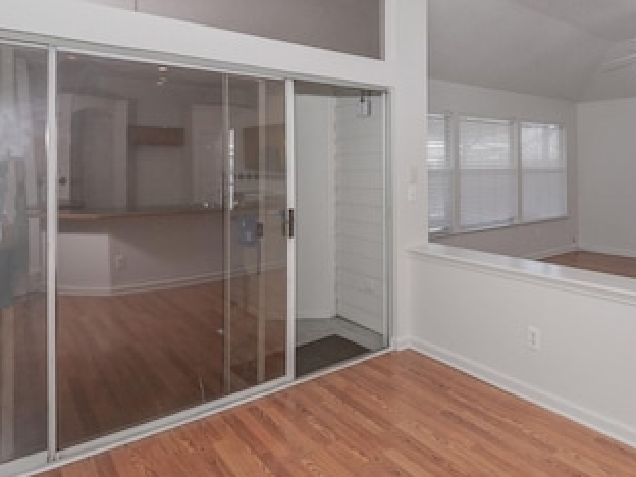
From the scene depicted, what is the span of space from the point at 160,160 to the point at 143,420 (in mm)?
1452

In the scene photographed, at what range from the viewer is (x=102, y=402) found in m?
2.90

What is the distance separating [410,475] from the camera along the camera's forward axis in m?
2.21

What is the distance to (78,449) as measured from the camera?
279cm

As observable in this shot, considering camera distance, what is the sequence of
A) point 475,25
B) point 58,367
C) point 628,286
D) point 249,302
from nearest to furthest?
point 628,286
point 58,367
point 249,302
point 475,25

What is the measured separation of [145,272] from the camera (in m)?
2.92

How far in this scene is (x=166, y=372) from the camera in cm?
304

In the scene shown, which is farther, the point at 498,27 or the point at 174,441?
the point at 498,27

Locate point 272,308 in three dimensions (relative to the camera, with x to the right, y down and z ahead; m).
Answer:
(-0.24, 0.45, 3.27)

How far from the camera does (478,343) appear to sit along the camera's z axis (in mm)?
3021

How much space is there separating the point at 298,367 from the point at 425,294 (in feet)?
3.43

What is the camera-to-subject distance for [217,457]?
2.61m

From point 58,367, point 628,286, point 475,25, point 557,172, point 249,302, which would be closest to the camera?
point 628,286

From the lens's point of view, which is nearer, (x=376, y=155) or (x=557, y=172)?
(x=376, y=155)

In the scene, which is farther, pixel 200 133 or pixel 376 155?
pixel 376 155

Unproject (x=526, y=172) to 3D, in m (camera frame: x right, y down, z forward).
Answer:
(3.29, -1.03, 6.36)

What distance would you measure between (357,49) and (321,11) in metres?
0.37

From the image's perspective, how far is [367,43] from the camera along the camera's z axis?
3.31 meters

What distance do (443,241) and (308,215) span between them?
8.99 feet

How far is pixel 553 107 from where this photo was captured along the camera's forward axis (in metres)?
6.44

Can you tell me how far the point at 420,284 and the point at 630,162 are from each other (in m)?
5.20

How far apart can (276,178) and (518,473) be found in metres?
2.21

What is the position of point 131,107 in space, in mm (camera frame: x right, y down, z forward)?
(-943, -739, 2717)
